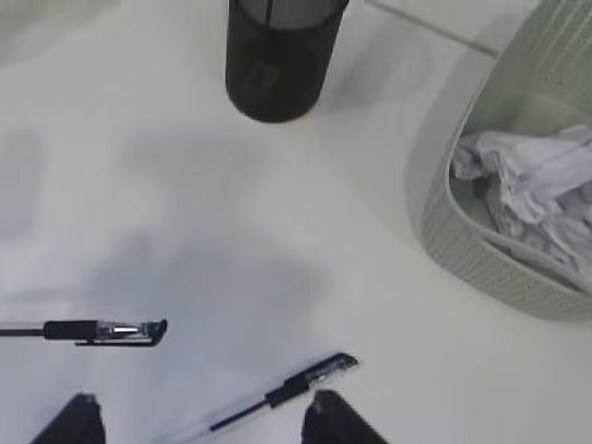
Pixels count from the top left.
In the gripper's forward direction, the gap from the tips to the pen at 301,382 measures 25.7 centimeters.
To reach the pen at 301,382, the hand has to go right.
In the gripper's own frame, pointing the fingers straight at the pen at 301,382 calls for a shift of 7.5 centimeters right and 16.7 centimeters down.
